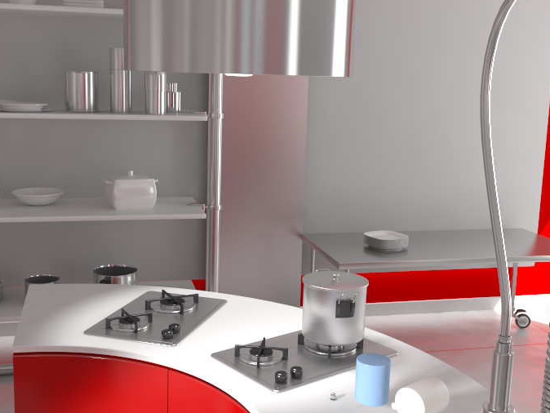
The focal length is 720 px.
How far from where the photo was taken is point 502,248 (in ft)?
3.14

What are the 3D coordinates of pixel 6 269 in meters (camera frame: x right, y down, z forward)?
(-1.54, 0.36, 4.15)

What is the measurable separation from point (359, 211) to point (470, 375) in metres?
1.19

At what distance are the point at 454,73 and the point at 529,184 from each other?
95 centimetres

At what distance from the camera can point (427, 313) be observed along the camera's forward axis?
5184mm

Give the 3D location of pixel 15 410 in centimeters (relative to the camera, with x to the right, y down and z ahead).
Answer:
(-74, 58, 207)

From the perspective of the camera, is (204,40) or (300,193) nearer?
(204,40)

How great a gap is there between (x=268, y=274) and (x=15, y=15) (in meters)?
2.06

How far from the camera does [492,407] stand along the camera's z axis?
965mm

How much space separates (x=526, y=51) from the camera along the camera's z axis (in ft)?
15.4

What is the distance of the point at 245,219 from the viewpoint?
4.37 meters

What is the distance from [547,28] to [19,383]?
401cm

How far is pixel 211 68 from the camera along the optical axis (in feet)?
5.74

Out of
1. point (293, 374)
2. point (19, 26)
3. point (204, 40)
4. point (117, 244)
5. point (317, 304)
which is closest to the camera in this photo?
point (204, 40)

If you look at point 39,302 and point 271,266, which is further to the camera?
point 271,266

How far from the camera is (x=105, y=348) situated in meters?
2.04

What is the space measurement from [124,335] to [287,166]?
239 centimetres

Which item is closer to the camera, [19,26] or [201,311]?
[201,311]

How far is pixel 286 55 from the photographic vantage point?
5.80 ft

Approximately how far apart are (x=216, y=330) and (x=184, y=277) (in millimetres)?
2243

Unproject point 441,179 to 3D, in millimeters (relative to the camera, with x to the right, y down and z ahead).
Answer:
(1088, -173, 4725)

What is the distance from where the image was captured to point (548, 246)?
14.3 feet

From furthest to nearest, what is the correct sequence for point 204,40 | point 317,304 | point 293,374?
point 317,304 > point 293,374 > point 204,40
